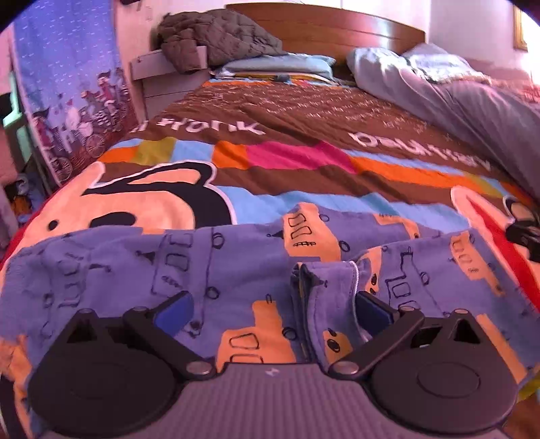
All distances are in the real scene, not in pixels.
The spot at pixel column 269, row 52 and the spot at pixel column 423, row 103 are 944 millimetres apart.
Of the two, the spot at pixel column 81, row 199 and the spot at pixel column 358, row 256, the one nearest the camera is the spot at pixel column 358, row 256.
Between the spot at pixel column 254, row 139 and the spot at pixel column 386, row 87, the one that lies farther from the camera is the spot at pixel column 386, row 87.
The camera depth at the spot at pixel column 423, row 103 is 647 millimetres.
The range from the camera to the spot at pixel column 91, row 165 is 292 millimetres.
